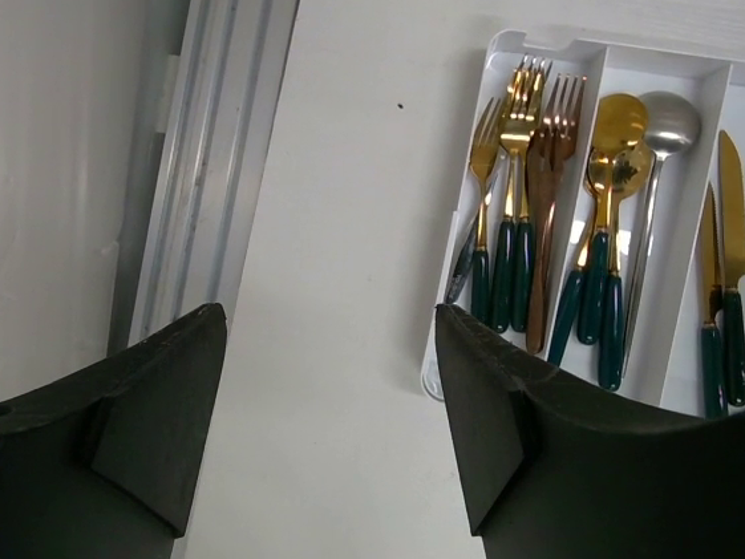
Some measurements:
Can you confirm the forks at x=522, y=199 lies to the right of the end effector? yes
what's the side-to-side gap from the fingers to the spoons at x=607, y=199 0.196 m to the right
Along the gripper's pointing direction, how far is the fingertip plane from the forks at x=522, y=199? 0.195 m
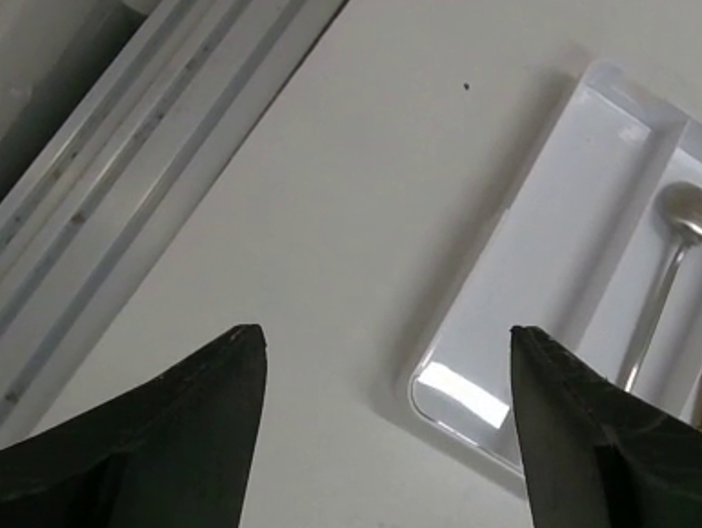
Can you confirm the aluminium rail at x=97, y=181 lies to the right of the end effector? no
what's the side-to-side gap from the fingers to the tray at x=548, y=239 0.098 m to the right
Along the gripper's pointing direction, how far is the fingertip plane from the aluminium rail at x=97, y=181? 0.237 m
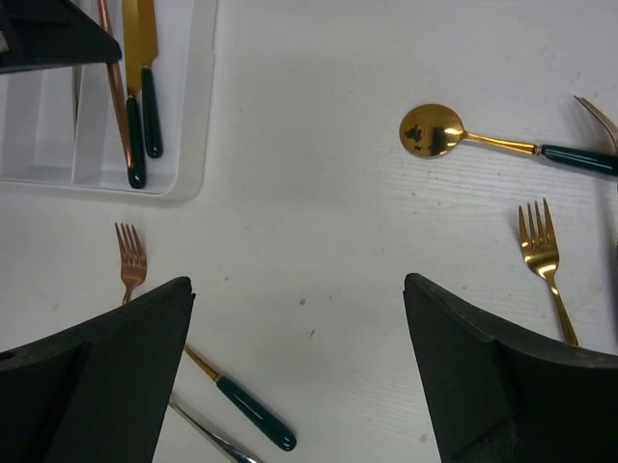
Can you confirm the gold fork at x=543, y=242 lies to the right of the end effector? yes
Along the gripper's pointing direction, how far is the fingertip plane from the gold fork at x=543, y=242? 0.093 m
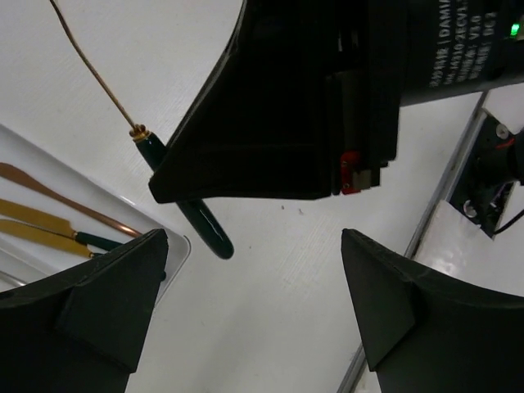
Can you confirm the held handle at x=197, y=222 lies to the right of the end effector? no
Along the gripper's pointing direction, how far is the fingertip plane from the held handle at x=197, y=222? 0.014 m
